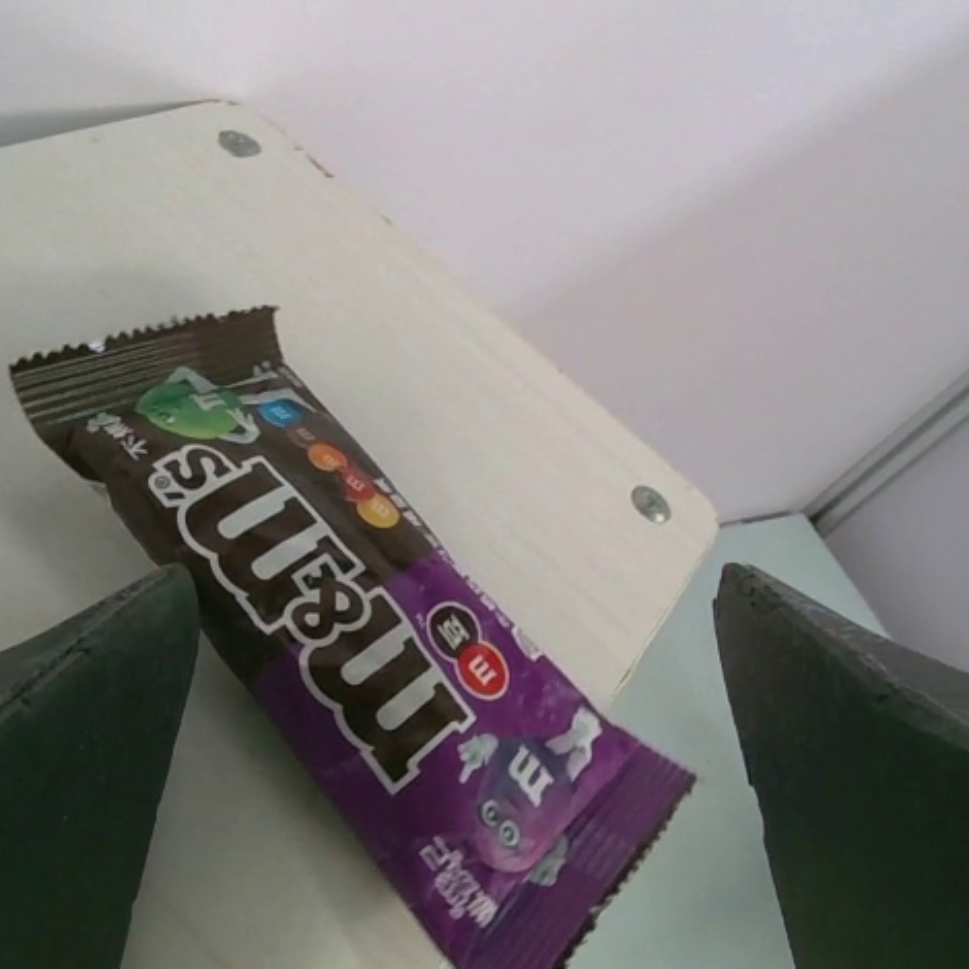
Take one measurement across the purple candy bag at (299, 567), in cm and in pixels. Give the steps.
Real size: about 13.2 cm
Endpoints: (99, 344), (601, 902)
Size in the image = sqrt((601 - 99)^2 + (902 - 344)^2) = 751 px
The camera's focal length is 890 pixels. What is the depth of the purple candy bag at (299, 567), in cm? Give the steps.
Distance = focal length * real size / size in the image = 890 * 13.2 / 751 = 15.6 cm
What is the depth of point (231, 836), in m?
0.143
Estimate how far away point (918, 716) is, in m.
0.084
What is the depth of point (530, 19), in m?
0.299
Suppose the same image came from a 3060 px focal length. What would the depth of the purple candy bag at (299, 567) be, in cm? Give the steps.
Distance = focal length * real size / size in the image = 3060 * 13.2 / 751 = 53.8 cm
